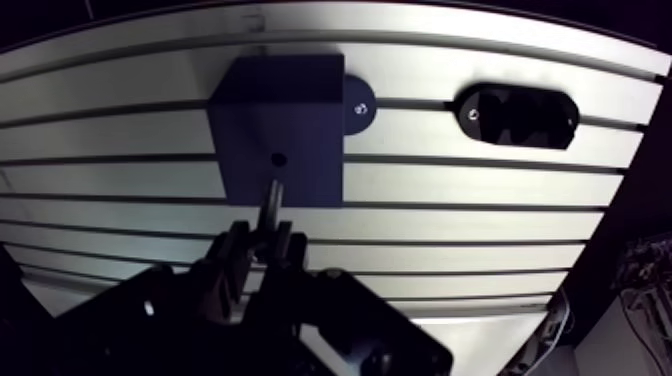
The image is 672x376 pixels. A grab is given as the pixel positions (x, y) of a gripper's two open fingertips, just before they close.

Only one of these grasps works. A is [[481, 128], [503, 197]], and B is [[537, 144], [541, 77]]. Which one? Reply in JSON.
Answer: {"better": "B", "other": "finger_hits_object"}

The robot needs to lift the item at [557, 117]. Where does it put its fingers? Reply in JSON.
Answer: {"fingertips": [[517, 66], [527, 152]]}

